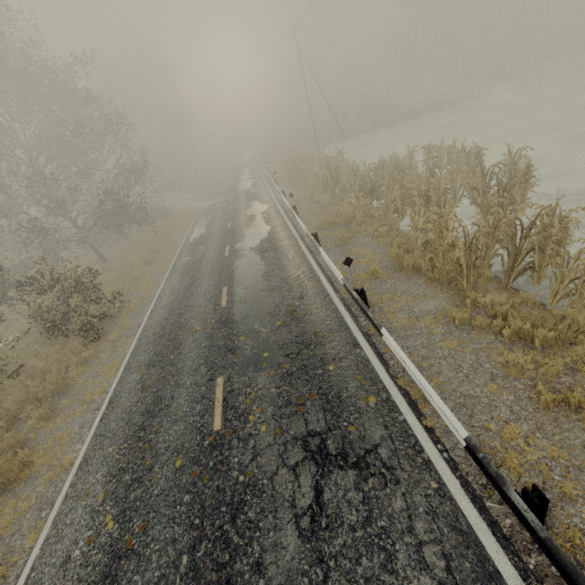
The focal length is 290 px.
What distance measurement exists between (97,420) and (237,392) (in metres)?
4.24

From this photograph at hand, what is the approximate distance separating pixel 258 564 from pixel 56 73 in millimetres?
26510

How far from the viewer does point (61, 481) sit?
6703mm

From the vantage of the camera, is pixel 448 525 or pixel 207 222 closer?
pixel 448 525

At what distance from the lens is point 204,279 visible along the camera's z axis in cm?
1331

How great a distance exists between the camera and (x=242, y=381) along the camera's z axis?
7.05m

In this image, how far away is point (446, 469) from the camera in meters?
4.32

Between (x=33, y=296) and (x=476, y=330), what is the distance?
14815 millimetres

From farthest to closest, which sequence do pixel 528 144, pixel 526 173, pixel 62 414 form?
pixel 528 144 > pixel 526 173 > pixel 62 414

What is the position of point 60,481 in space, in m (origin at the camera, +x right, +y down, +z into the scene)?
(-5.32, 4.33, 6.71)

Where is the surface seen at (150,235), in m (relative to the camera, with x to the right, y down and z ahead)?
(-12.71, -5.11, 26.16)

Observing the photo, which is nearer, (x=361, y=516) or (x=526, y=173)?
(x=361, y=516)

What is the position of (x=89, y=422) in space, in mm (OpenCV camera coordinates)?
(-5622, 3601, 8086)

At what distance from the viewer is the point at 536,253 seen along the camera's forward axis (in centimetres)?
673

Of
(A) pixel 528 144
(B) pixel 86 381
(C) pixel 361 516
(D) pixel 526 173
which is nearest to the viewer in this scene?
(C) pixel 361 516

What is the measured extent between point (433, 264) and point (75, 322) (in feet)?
50.2

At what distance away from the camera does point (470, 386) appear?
5.40 metres

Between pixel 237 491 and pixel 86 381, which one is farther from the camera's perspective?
pixel 86 381

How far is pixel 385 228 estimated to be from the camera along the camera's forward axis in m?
11.2
